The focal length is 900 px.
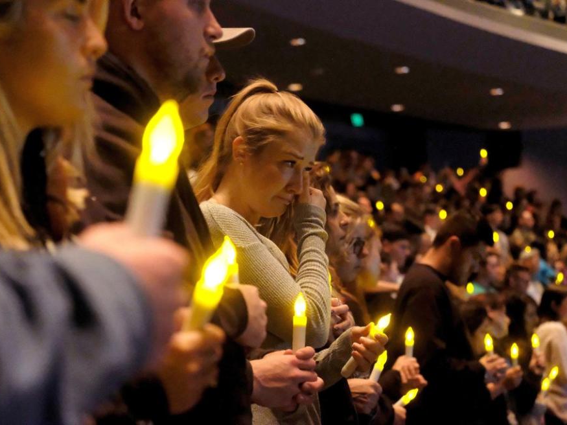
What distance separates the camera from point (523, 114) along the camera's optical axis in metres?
13.5

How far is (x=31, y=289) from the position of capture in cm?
58

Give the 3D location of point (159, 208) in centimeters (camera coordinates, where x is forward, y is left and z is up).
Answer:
(55, 8, 0)

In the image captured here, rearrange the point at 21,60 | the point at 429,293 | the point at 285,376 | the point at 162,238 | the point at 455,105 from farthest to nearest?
the point at 455,105
the point at 429,293
the point at 285,376
the point at 162,238
the point at 21,60

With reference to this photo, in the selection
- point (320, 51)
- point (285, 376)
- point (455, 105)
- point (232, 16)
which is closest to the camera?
point (285, 376)

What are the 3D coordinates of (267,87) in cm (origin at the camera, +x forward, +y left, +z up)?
(206, 4, 29)

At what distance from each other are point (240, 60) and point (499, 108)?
16.5 ft

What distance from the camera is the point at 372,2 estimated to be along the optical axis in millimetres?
7611

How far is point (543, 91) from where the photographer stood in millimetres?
11502

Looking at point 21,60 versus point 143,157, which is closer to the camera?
point 143,157

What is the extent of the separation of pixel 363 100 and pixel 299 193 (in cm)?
1047

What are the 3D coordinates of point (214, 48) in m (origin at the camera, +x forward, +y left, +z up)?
(1.40, 0.11, 0.26)

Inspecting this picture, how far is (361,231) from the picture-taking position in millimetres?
3140

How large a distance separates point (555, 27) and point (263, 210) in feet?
29.9

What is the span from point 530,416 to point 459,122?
10275 mm

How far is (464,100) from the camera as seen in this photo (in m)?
12.3

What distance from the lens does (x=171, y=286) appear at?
2.04ft

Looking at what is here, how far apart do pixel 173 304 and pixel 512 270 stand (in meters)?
5.60

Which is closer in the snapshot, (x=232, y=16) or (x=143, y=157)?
(x=143, y=157)

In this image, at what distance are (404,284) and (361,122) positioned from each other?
9.66 meters

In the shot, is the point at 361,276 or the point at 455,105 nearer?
the point at 361,276

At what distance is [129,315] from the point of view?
0.59 meters

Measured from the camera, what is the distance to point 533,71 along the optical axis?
34.5ft
